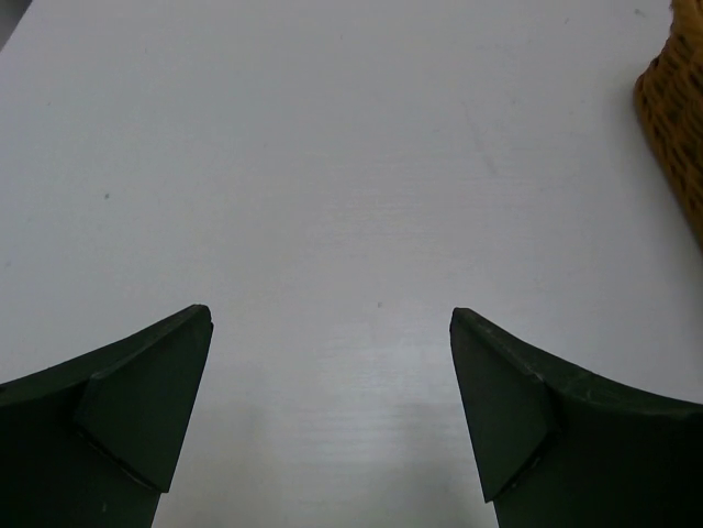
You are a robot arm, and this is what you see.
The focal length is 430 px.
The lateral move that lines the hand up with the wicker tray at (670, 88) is 19 cm to the right.
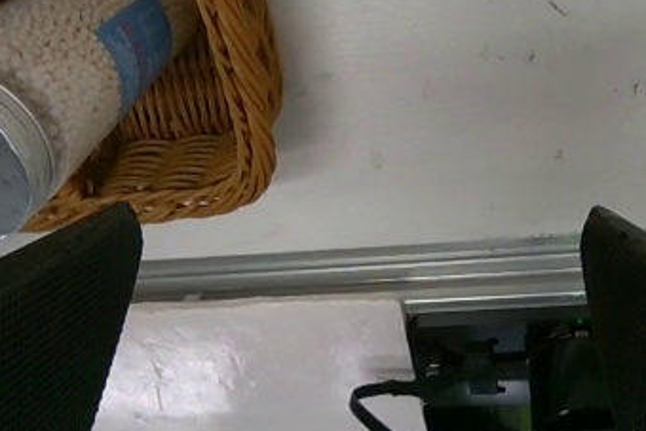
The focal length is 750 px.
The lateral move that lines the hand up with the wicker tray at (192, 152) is 9 cm to the left.
